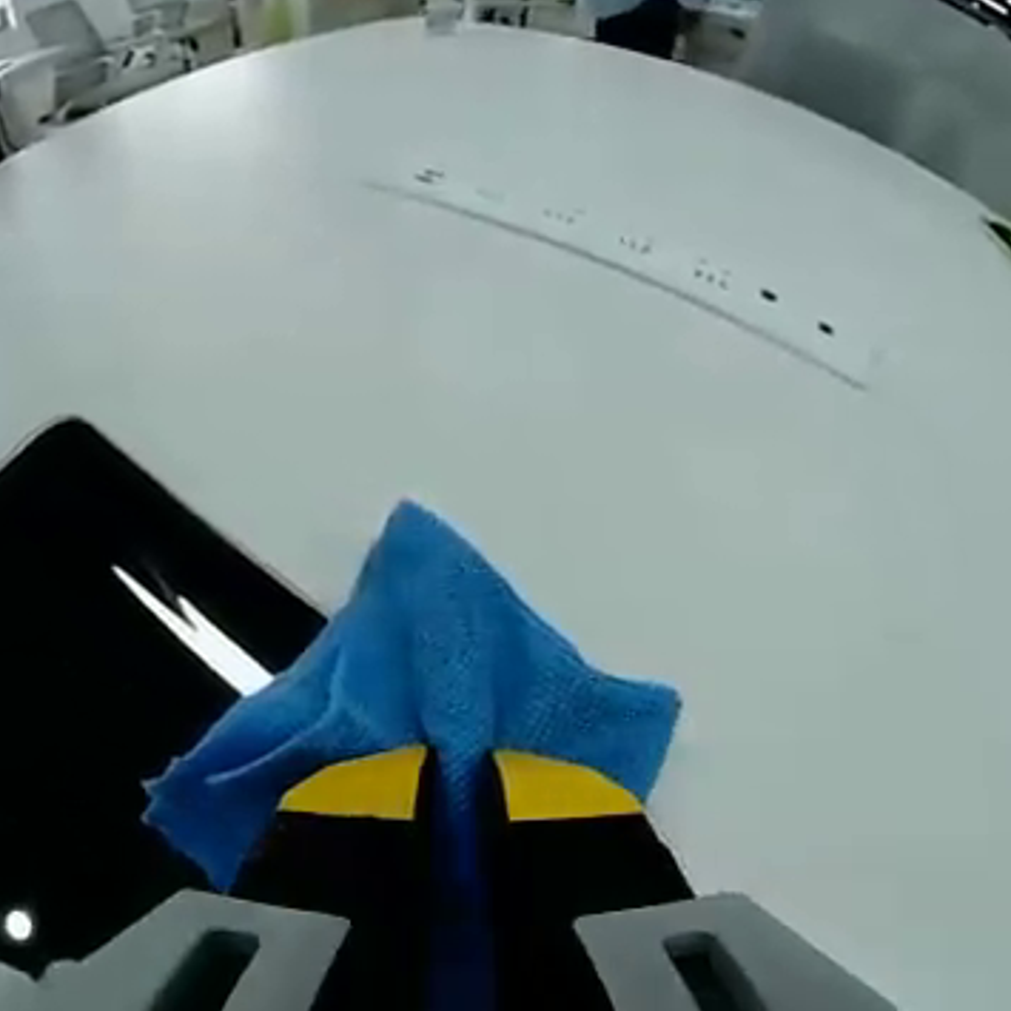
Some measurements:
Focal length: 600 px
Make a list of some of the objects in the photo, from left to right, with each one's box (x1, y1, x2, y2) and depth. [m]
- white office chair: [26, 0, 185, 120], 1.963 m
- white power strip: [370, 168, 874, 390], 0.250 m

